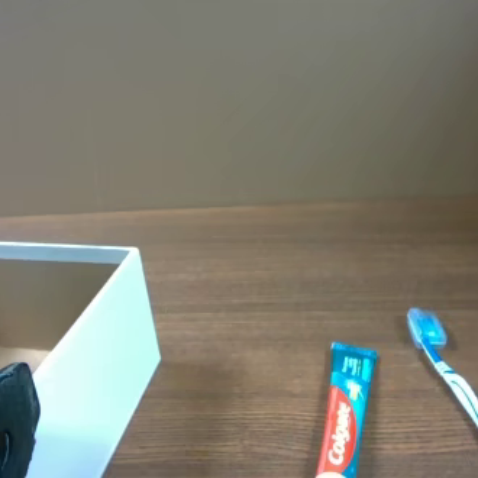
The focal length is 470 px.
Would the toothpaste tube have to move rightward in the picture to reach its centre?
no

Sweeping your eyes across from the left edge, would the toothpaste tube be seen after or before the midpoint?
after

